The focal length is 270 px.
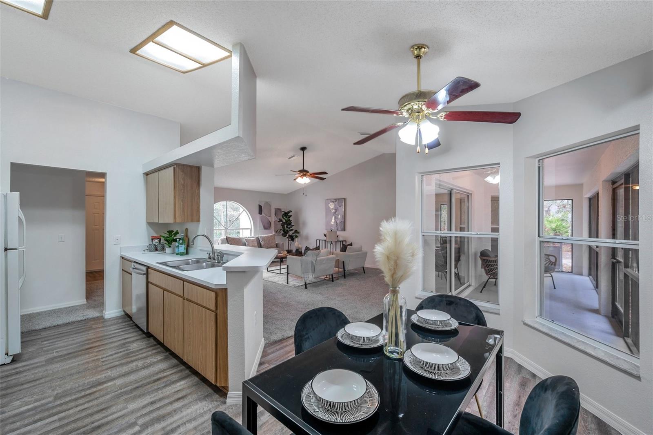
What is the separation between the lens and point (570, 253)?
228 cm

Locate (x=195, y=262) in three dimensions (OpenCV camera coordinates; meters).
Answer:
(-1.59, 0.54, 3.27)

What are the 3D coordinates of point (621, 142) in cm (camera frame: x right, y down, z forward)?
(210, -53, 192)

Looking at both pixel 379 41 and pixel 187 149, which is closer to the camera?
pixel 379 41

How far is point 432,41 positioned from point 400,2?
1.38 feet

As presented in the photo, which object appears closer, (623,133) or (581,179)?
(623,133)

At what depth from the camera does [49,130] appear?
3.15 meters

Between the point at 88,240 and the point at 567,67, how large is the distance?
8.61 meters

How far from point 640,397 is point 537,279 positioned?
993 mm

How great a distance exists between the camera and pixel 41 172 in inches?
149

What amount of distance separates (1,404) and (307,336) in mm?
2293

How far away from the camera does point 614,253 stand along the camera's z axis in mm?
1966

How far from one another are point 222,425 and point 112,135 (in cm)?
417

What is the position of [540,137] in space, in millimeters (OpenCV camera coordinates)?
(1876, -706, 2373)

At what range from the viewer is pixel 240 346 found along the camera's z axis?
198cm

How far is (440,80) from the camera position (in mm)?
2359

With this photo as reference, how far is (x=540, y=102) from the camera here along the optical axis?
2361 mm

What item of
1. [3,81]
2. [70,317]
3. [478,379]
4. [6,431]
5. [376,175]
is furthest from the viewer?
[376,175]

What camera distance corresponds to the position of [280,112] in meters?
3.81

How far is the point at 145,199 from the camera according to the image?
392 cm

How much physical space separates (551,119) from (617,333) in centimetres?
171

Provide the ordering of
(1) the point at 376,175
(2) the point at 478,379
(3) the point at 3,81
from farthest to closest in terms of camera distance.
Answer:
(1) the point at 376,175 > (3) the point at 3,81 > (2) the point at 478,379
